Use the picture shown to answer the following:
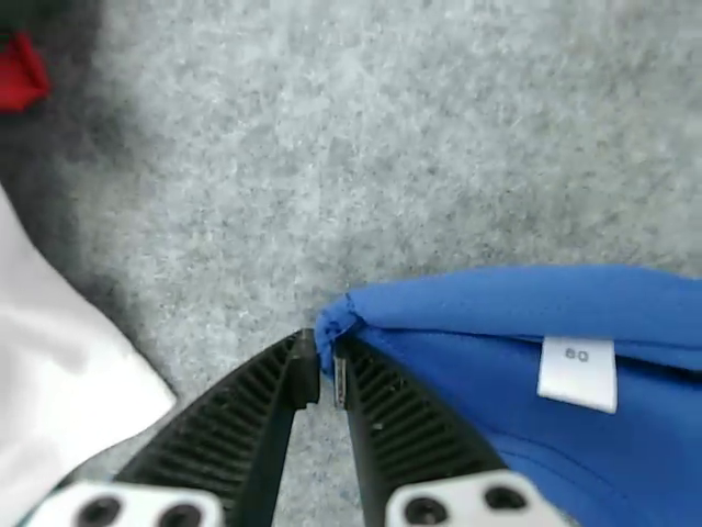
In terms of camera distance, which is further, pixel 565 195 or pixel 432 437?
pixel 565 195

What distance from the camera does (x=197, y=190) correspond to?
0.403 feet

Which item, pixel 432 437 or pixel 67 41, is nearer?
pixel 432 437

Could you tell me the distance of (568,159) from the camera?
0.395ft

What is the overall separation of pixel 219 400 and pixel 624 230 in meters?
0.102

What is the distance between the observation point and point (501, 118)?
119mm

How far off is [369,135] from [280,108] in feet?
0.073

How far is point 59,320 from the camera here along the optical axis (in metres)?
0.127

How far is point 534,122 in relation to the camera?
4.69 inches

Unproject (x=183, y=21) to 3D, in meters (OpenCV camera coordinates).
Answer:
(-0.037, -0.056, 0.118)

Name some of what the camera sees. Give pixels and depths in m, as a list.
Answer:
- white cloth (55, 362): 0.129 m
- white neck tag (576, 371): 0.110 m

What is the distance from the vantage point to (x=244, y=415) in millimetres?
94

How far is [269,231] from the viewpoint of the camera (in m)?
0.124

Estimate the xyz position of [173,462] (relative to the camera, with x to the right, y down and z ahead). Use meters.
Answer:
(-0.027, 0.033, 0.082)

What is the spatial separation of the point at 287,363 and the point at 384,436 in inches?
1.15

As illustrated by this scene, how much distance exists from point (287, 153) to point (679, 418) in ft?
0.356

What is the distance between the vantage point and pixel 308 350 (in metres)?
0.114
